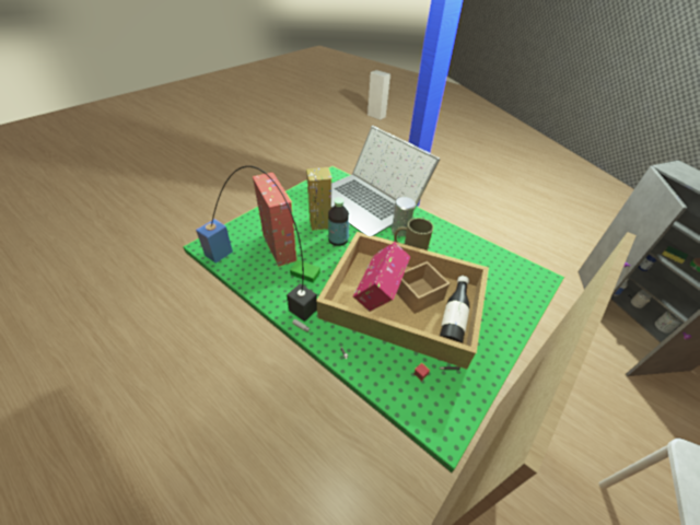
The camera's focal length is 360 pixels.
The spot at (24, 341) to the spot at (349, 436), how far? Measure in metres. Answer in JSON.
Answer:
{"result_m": 1.726}
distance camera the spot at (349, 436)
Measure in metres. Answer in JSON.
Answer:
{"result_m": 1.551}
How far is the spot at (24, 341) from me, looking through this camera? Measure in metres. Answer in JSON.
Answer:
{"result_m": 1.826}
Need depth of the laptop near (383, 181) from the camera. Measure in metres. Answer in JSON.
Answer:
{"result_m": 1.379}
